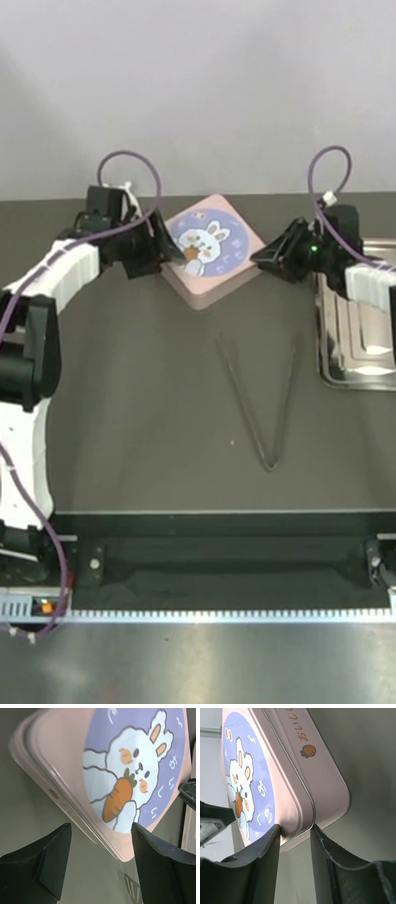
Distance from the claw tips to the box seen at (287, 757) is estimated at 61 mm.
